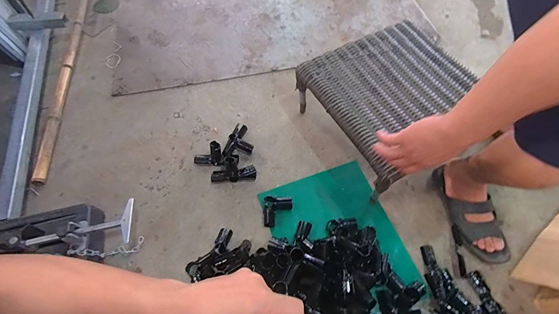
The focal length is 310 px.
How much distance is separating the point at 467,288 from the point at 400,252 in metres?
0.17

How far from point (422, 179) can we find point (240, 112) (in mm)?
602

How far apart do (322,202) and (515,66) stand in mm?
587

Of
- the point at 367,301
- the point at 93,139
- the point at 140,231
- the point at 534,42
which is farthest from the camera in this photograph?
the point at 93,139

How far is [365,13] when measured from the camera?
125.4cm

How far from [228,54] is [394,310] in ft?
3.17

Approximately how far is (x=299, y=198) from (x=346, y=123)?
257 mm

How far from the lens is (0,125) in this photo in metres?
0.99

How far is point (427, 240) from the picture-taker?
2.684ft

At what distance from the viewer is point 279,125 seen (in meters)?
1.01

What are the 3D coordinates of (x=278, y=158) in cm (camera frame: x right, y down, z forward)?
(-0.4, 0.4, 94.6)

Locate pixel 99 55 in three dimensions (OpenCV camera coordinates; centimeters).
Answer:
(-66.3, -37.4, 113.4)

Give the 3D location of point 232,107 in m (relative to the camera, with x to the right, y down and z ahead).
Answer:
(-0.159, -0.167, 1.043)

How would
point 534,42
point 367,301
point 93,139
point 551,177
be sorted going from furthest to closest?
point 93,139
point 367,301
point 551,177
point 534,42

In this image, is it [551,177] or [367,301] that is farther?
[367,301]

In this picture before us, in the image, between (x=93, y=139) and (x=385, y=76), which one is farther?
(x=93, y=139)

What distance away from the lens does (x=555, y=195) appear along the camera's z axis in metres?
0.85

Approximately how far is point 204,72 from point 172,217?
1.738 ft

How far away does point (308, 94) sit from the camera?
1066 millimetres

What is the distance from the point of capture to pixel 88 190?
897 mm

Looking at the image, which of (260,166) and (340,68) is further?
(260,166)

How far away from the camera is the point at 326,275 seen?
26.80 inches

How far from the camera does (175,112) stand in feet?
3.35
